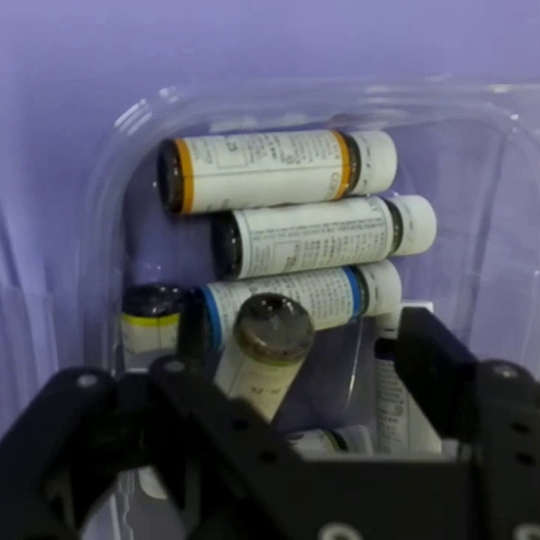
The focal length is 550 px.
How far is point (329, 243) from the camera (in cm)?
18.7
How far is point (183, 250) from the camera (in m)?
0.198
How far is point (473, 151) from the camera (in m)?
0.221
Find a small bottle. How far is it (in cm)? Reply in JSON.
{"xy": [284, 167], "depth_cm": 17.1}
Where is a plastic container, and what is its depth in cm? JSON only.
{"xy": [508, 148], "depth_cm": 22.5}
